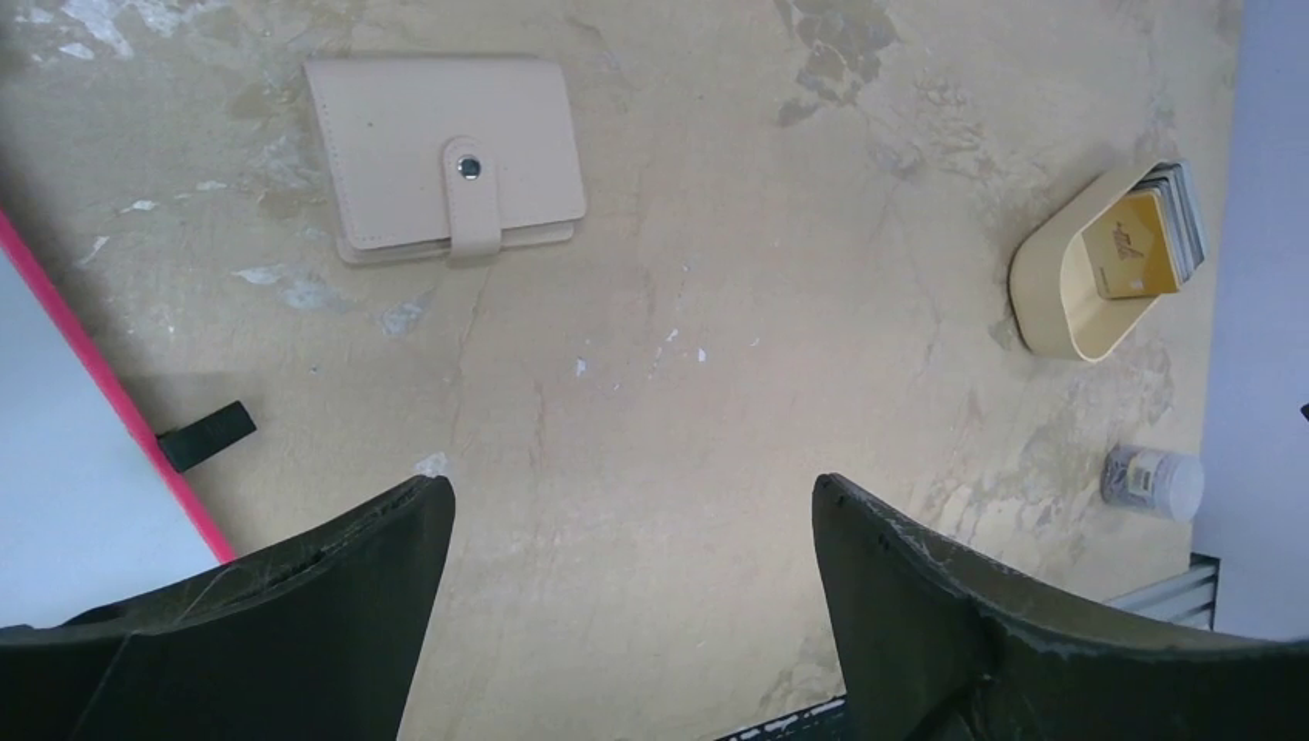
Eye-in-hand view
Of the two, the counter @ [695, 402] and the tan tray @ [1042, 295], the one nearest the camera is the counter.
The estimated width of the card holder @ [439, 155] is 10.2 centimetres.
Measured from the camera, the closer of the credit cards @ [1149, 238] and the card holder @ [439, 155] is the card holder.
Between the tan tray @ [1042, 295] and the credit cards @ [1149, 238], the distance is 11.1 centimetres.
